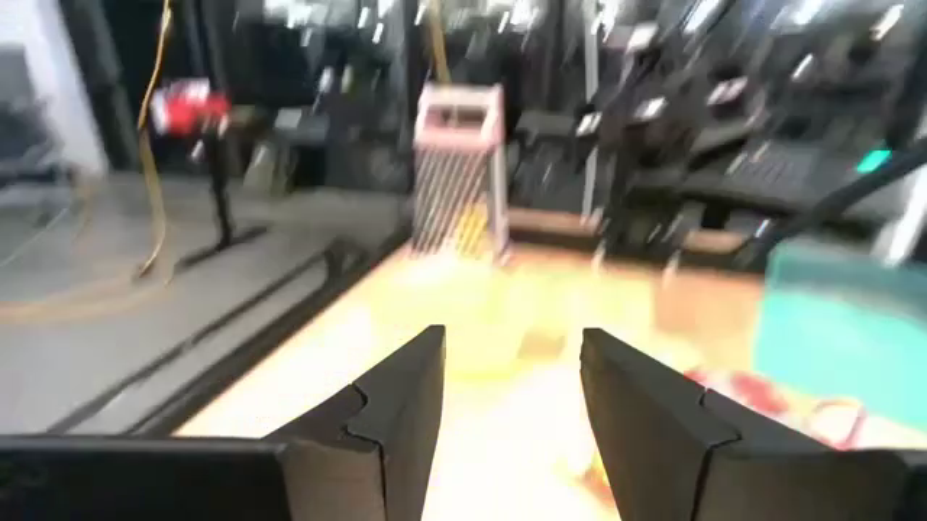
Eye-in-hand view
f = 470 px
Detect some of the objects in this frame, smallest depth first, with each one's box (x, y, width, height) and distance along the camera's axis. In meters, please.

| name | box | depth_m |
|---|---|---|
| red and white object | [685, 369, 183, 81] | 0.356 |
| teal plastic bin | [755, 242, 172, 189] | 0.545 |
| metal box grater | [413, 85, 95, 175] | 0.641 |
| yellow object | [455, 203, 35, 53] | 0.665 |
| yellow object | [0, 0, 172, 321] | 2.178 |
| red and white object | [151, 80, 79, 56] | 2.238 |
| red device on stand | [151, 80, 116, 189] | 2.239 |
| yellow object | [427, 0, 23, 84] | 3.174 |

